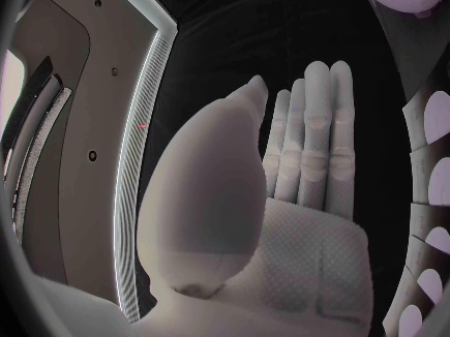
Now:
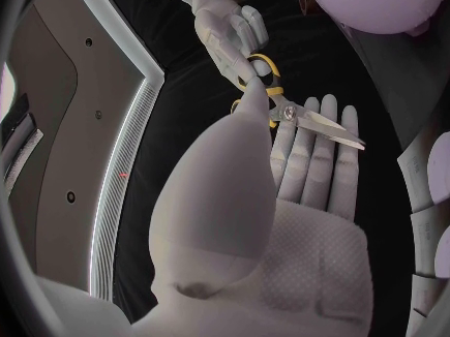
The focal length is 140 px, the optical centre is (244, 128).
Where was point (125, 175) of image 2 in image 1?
[144, 126]
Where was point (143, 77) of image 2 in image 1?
[156, 29]
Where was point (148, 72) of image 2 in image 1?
[160, 25]
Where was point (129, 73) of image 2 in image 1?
[142, 27]
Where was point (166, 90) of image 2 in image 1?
[179, 41]
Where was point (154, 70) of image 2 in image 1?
[166, 22]
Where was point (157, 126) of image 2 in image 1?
[174, 76]
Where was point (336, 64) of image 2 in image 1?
[354, 22]
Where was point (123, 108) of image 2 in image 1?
[138, 62]
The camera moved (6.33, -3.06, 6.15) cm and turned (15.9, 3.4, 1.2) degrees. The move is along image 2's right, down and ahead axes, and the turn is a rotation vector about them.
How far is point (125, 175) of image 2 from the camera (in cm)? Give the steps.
Match in image 1: (144, 126)
Lens distortion: too large to triangulate
Depth ≈ 101.9 cm
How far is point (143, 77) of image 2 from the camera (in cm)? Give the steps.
Match in image 1: (156, 29)
Lens distortion: too large to triangulate
Depth ≈ 129.5 cm
